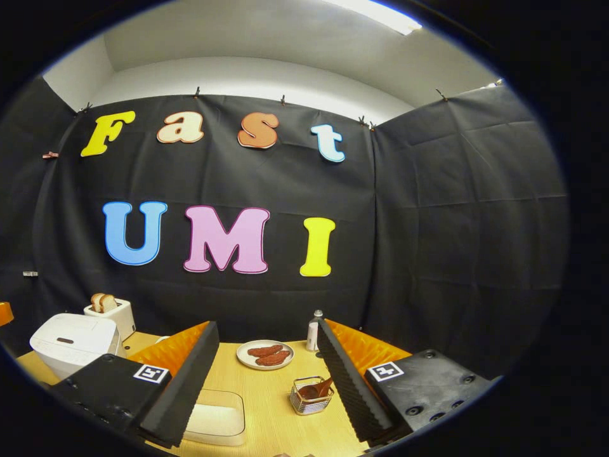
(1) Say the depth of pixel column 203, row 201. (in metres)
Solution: 0.782 metres
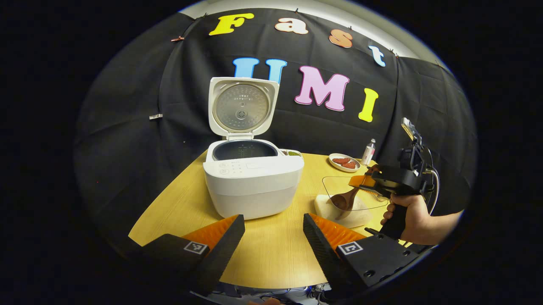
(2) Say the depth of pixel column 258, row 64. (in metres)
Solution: 0.651 metres
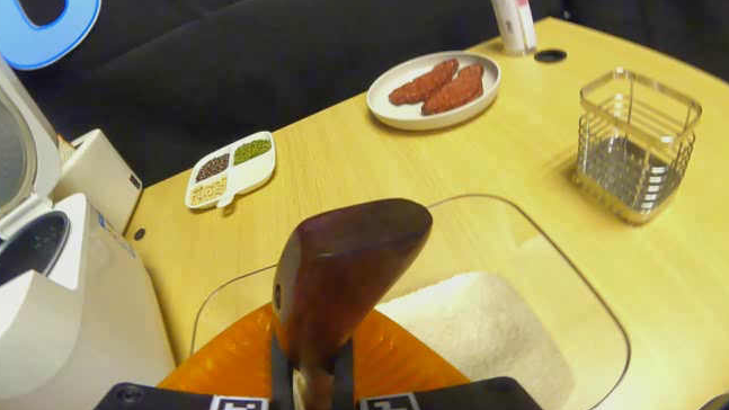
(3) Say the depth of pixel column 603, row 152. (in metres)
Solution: 0.266 metres
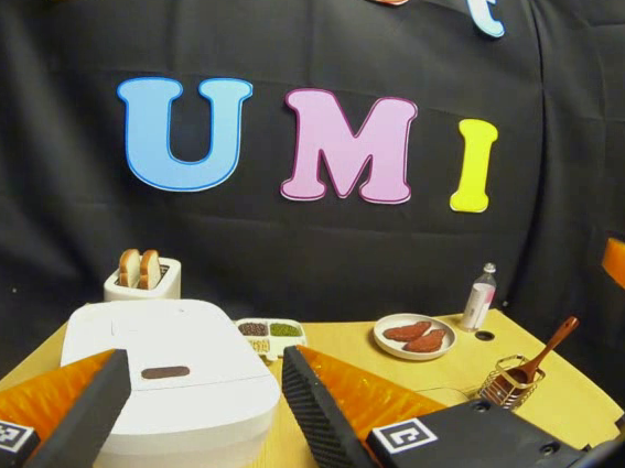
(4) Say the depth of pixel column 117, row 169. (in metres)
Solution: 0.746 metres
